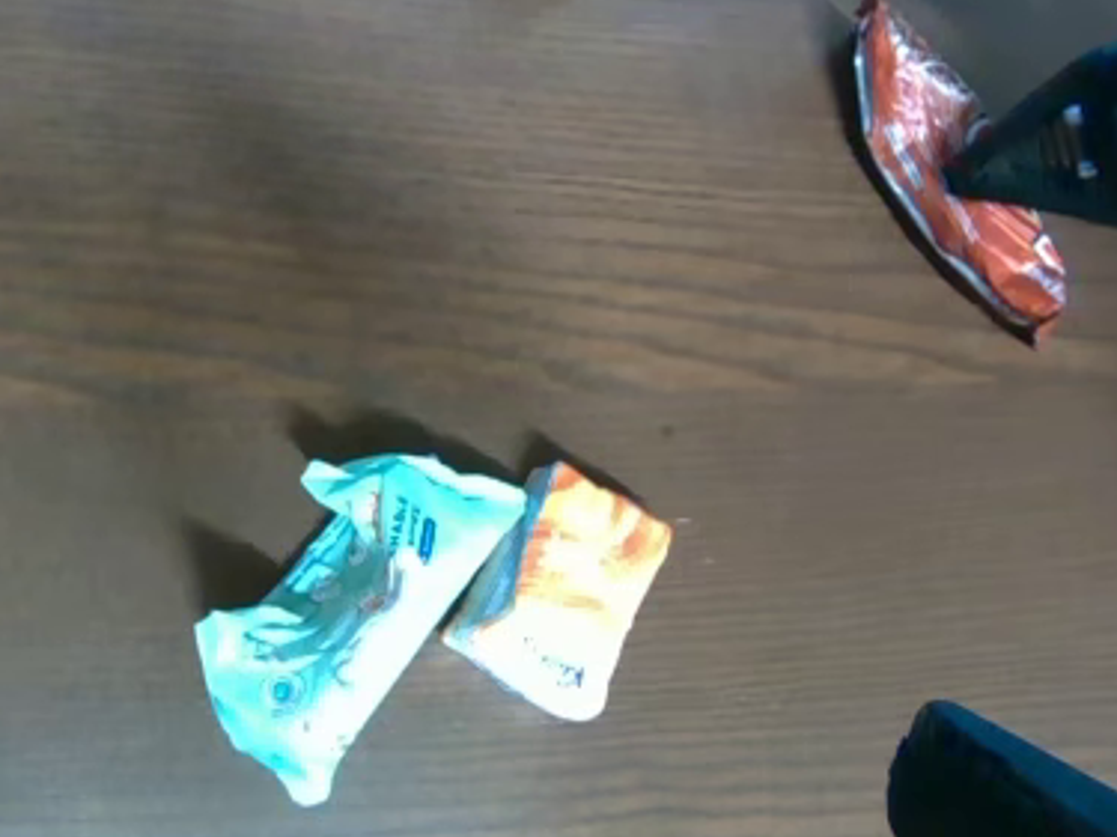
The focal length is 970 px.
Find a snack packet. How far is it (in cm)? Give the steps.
Pixel: (305, 653)
Opposite edges: (237, 747), (434, 459)
Span in the image = √((434 - 237)² + (747 - 459)²) = 349 px
True span ≈ 10.8 cm
Distance = focal length · true span / span in the image = 970 · 10.8 / 349 = 30.0 cm
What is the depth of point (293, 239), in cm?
37.0
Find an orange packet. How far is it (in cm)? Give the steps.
Pixel: (918, 108)
Opposite edges: (861, 11), (1035, 337)
Span in the image = √((1035 - 861)² + (337 - 11)²) = 370 px
True span ≈ 16.6 cm
Distance = focal length · true span / span in the image = 970 · 16.6 / 370 = 43.5 cm
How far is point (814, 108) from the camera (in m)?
0.442
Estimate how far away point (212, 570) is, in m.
0.332
